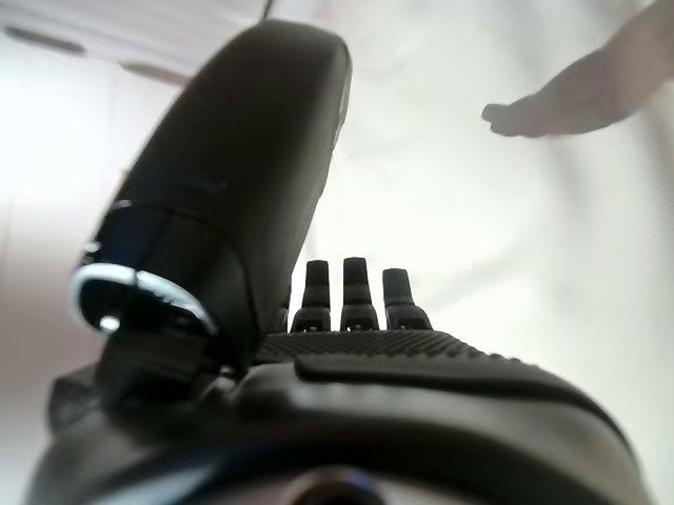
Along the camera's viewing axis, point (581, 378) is 276 millimetres out.
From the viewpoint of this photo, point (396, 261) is 419 millimetres away.
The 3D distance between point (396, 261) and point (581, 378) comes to 209 millimetres.
